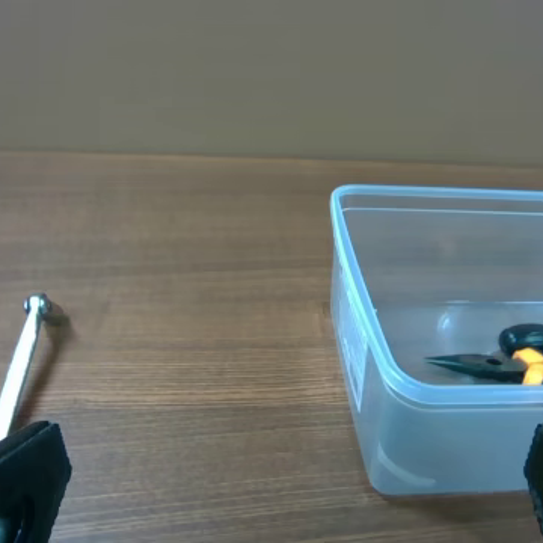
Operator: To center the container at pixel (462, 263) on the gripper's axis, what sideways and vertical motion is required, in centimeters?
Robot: 12.2cm right, 8.5cm down
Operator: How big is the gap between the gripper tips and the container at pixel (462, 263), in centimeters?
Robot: 30.6cm
